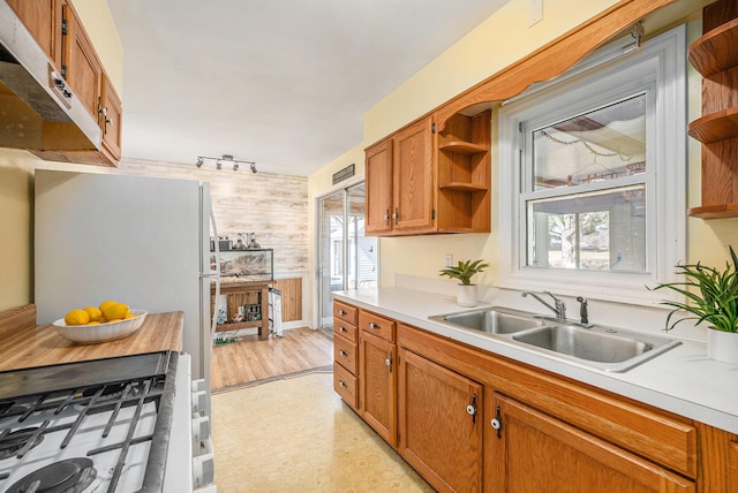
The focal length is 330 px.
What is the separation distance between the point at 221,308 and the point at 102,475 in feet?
14.3

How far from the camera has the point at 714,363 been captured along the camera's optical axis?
3.40ft

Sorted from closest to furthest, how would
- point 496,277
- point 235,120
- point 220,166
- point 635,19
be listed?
point 635,19, point 496,277, point 235,120, point 220,166

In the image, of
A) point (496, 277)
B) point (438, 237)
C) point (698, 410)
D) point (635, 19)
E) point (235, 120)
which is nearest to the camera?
point (698, 410)

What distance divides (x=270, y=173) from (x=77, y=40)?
157 inches

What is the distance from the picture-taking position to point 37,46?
2.60 feet

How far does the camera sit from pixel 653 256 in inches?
55.3

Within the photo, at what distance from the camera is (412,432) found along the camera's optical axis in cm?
182

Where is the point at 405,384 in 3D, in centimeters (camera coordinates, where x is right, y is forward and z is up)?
(21, 187, -78)

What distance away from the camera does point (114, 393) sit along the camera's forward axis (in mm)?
921

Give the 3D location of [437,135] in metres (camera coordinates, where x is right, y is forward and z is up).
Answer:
(0.45, 2.13, 0.72)

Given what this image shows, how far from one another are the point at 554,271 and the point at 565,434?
0.96 meters

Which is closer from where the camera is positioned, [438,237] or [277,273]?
[438,237]

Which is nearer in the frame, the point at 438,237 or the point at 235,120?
the point at 438,237

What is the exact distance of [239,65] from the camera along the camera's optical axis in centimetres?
232

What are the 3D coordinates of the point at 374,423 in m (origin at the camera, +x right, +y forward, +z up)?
(0.03, 2.16, -1.16)

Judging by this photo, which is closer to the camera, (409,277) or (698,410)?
(698,410)

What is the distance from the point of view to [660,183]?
4.50 feet

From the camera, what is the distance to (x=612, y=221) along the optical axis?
5.33 feet

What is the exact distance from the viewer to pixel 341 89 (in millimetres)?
2684

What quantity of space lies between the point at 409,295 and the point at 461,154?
1074 millimetres

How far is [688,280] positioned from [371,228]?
6.52ft

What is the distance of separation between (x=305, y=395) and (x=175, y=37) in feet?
9.17
